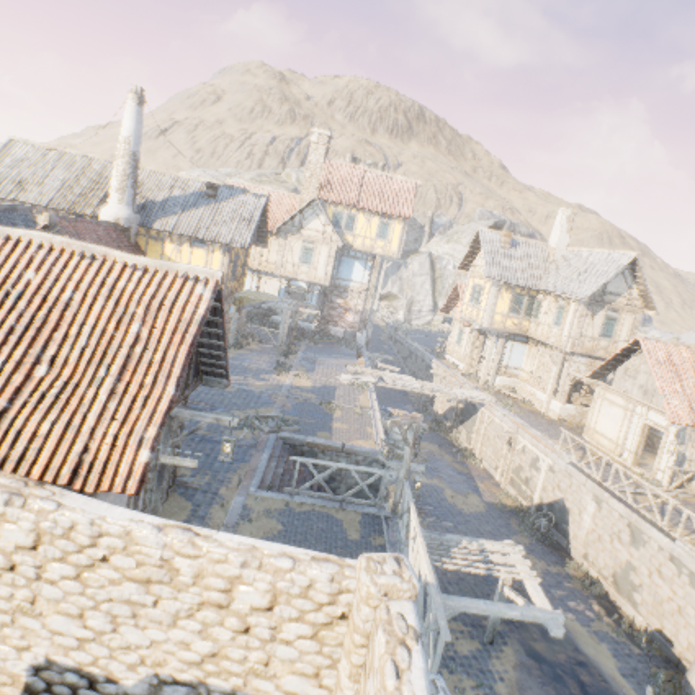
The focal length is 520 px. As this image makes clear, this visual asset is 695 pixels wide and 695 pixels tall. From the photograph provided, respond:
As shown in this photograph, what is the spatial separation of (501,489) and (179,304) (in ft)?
70.2

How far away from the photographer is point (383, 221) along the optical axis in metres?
37.8

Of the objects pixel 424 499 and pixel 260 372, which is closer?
pixel 424 499

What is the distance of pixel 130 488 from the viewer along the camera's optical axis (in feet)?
25.9

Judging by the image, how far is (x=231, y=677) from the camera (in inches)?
283

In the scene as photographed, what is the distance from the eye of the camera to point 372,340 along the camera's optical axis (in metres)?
50.1

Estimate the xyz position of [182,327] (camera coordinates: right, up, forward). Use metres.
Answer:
(-2.85, 0.35, 9.46)

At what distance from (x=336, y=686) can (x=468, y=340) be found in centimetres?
3298

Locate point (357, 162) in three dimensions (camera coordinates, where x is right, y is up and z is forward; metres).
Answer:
(1.69, 26.81, 75.42)

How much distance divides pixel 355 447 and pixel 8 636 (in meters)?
12.7

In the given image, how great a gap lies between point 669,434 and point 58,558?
22376 mm

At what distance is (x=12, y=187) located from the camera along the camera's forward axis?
2693 cm

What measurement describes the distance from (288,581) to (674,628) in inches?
608

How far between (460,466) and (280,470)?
46.6 ft

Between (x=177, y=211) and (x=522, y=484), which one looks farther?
(x=177, y=211)

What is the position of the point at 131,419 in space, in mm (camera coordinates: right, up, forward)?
(-3288, -1101, 8415)

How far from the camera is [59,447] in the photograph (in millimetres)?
8077

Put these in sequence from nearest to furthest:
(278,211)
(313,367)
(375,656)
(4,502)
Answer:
(375,656) → (4,502) → (313,367) → (278,211)

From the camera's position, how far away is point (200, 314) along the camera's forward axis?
967 centimetres

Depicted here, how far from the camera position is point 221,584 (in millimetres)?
7022

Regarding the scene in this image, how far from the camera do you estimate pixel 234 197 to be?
2918 cm

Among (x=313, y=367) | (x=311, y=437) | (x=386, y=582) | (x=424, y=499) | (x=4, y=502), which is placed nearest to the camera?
(x=386, y=582)
